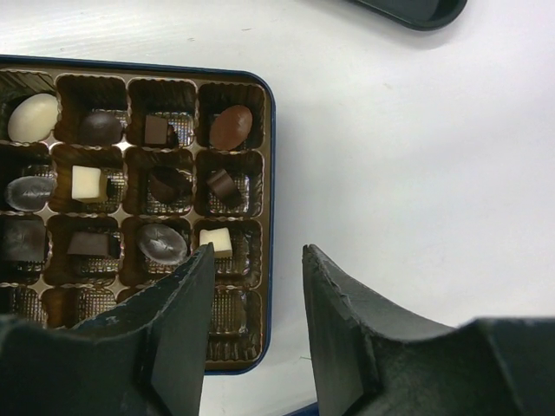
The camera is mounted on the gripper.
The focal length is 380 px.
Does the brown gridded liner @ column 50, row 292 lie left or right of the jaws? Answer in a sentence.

To bring the tool in line with the brown gridded liner @ column 50, row 292, nudge it left.

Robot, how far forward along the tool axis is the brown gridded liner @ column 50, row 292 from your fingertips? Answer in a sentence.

Ignoring sideways offset, the brown gridded liner @ column 50, row 292 is ahead of the fingertips along the approach axis by 0.018 m.

